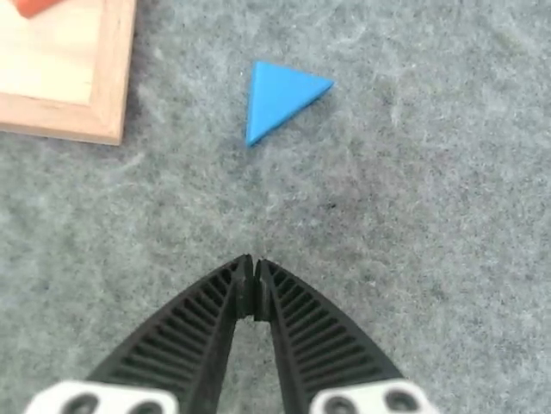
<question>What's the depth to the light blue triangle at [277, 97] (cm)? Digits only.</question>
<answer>16.2</answer>
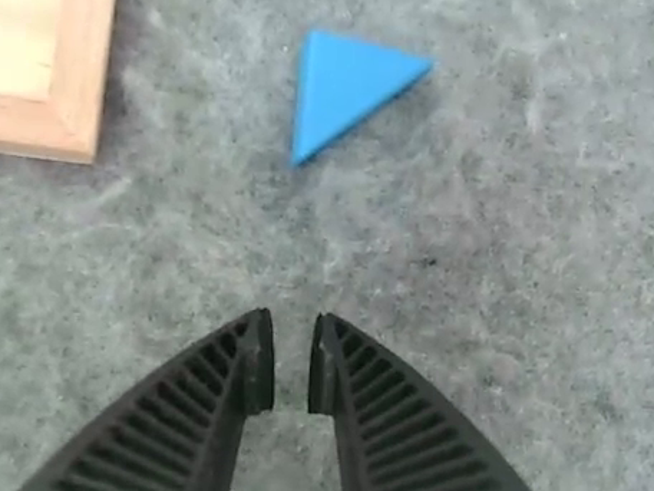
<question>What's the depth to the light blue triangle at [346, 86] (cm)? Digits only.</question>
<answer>16.7</answer>
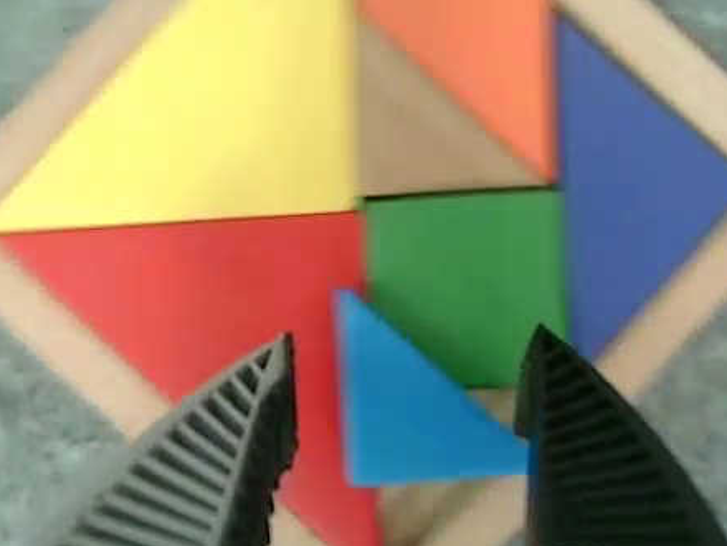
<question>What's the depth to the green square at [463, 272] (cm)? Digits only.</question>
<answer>13.1</answer>
